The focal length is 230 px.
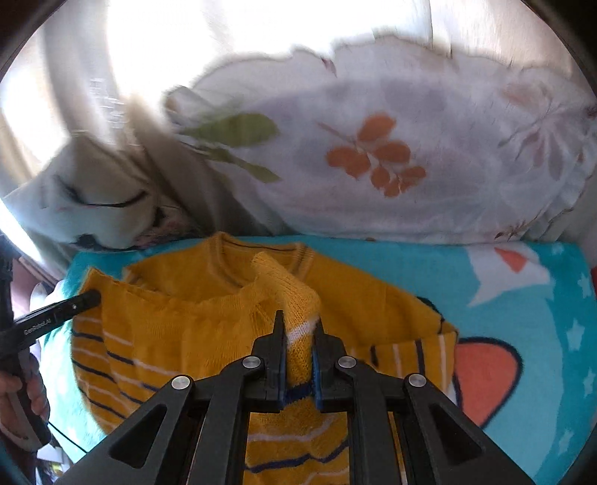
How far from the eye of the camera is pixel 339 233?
0.27 m

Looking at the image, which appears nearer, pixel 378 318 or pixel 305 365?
pixel 305 365

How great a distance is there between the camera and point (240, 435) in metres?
0.04

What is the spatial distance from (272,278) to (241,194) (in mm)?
154

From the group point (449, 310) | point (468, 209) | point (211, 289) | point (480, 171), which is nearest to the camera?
point (480, 171)

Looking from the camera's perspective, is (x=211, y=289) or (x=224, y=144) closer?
(x=224, y=144)

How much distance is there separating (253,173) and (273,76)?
9.5cm

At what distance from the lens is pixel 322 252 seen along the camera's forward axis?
27.1cm

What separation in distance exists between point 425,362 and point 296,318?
0.14m

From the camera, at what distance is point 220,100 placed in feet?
0.48

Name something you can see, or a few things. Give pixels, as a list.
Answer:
- sweater (179, 336)

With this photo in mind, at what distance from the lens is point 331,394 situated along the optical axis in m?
0.06

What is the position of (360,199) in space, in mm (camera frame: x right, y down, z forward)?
(62, -54, 204)

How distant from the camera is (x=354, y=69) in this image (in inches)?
4.81

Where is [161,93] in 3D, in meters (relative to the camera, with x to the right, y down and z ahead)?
(-0.142, -0.174, 0.167)

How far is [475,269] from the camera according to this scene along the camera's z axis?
0.21 meters

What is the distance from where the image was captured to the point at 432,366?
153 mm

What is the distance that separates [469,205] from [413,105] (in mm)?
117
